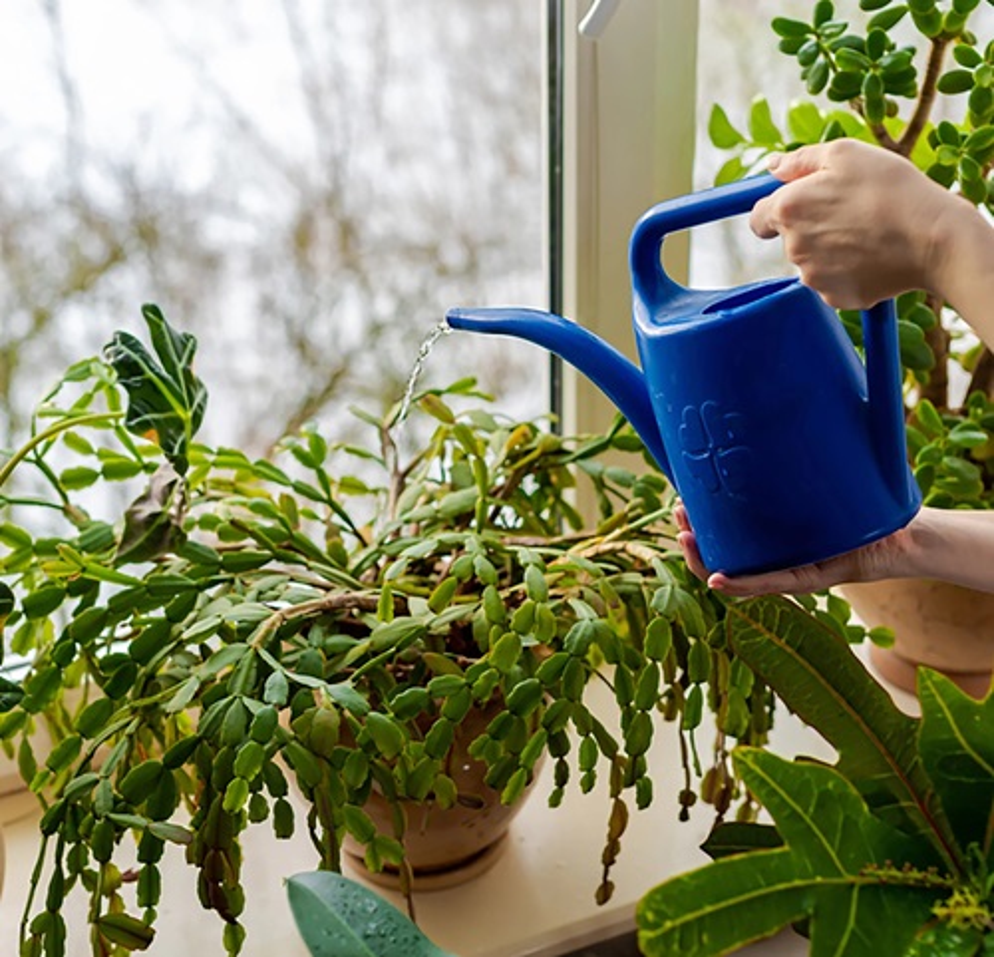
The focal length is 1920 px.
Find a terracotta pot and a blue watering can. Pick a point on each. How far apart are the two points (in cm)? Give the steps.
Terracotta pot: pixel (450, 826), depth: about 119.6 cm
Blue watering can: pixel (748, 398), depth: about 91.5 cm
Offset across the image: about 29.5 cm
Depth offset = 119.6 - 91.5 = 28.1 cm
Distance = sqrt(offset across the image^2 + depth offset^2) = sqrt(29.5^2 + 28.1^2) = 40.7 cm
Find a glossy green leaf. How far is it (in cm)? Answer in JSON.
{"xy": [794, 876], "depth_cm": 93.7}
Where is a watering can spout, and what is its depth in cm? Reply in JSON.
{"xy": [581, 359], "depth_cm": 98.0}
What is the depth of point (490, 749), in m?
1.064
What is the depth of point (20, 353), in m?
1.360
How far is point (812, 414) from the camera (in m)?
0.923
